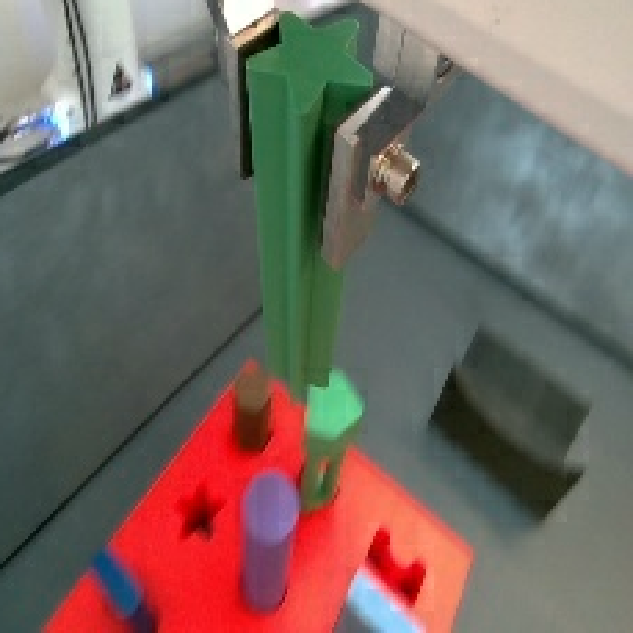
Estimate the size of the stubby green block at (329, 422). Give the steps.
Physical span ≈ 9.9 cm
Edges: (302, 505), (345, 377)
Span in pixels = √((345 − 302)² + (505 − 377)²) = 135 px
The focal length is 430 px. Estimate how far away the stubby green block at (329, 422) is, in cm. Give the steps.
Distance from the camera = focal length × physical span ÷ span in pixels = 430 × 9.9 ÷ 135 = 31.5 cm
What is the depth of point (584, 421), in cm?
46.9
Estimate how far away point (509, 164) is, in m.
0.589
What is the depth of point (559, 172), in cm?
56.1
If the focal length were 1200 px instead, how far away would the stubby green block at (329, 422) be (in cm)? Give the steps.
Distance from the camera = focal length × physical span ÷ span in pixels = 1200 × 9.9 ÷ 135 = 88.0 cm
